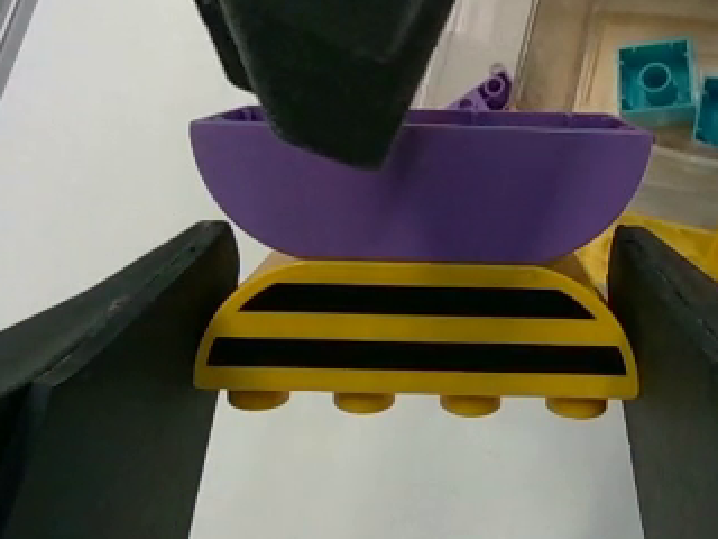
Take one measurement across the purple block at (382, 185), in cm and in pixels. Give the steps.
True span ~ 5.9 cm
Opposite edges: (204, 183), (635, 188)
Apparent span = sqrt((635 - 204)**2 + (188 - 183)**2) = 431 px
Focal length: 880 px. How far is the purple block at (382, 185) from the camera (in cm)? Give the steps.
Depth = focal length * true span / apparent span = 880 * 5.9 / 431 = 12.0 cm
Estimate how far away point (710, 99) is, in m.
0.362
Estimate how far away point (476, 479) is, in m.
0.373
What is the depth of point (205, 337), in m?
0.124
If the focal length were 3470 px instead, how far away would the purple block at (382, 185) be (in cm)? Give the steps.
Depth = focal length * true span / apparent span = 3470 * 5.9 / 431 = 47.5 cm
